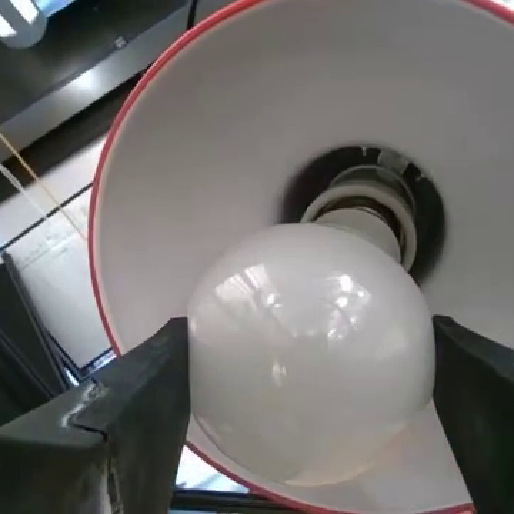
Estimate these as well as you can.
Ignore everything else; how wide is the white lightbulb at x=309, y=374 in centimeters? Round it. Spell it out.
Five centimetres
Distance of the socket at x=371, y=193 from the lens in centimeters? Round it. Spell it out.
Fourteen centimetres
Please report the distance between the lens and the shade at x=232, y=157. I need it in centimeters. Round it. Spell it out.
Fifteen centimetres
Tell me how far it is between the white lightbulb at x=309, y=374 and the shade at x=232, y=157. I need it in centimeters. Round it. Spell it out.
Eight centimetres
